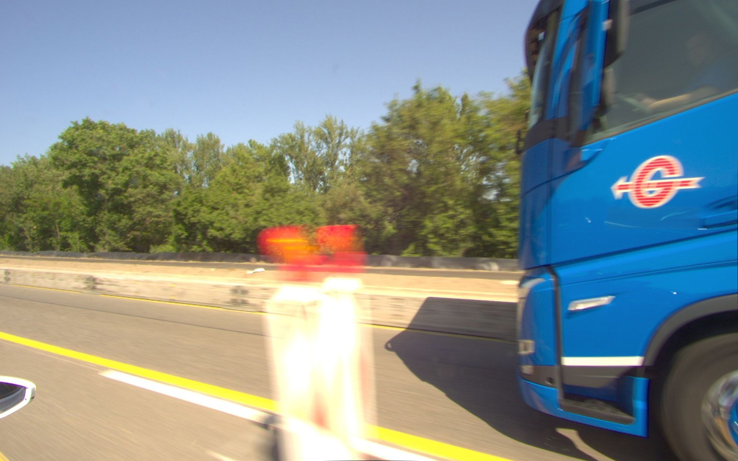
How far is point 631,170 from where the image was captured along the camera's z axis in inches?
89.5

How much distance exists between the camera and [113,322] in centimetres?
698

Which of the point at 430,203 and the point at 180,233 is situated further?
the point at 180,233

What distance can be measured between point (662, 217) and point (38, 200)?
4450cm

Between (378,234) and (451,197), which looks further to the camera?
(378,234)

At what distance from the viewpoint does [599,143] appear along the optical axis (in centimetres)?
239

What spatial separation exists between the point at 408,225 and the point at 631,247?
17.2m

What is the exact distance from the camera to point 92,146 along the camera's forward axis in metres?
27.5

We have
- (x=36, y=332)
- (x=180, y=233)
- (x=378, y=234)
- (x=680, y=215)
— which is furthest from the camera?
(x=180, y=233)

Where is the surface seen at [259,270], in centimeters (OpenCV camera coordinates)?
(-429, 124, 1474)

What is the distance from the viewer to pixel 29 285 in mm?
13025

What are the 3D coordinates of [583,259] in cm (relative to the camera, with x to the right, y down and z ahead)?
(145, 14, 256)

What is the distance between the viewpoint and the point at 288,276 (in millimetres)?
1874

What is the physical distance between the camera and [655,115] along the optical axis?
2179 mm

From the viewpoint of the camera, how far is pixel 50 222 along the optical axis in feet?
117

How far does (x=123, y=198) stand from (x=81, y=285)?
21.7 m

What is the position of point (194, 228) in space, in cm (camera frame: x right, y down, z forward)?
(-1112, -58, 2396)

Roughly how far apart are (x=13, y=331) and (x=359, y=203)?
809 inches

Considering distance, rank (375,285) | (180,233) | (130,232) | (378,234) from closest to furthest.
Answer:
(375,285)
(378,234)
(180,233)
(130,232)

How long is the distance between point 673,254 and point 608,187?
51 centimetres

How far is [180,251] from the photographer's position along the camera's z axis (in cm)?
2585

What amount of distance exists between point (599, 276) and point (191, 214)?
79.6 feet

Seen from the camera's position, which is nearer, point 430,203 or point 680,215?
point 680,215
